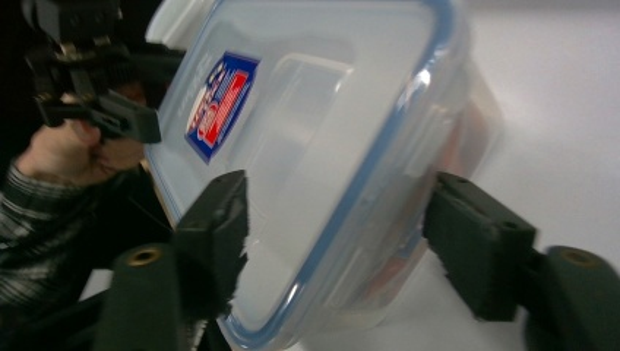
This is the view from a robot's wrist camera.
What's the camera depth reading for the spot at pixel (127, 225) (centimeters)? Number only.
42.4
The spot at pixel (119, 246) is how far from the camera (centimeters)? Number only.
41.9
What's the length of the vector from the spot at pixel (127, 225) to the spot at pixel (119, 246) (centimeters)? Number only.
2.8
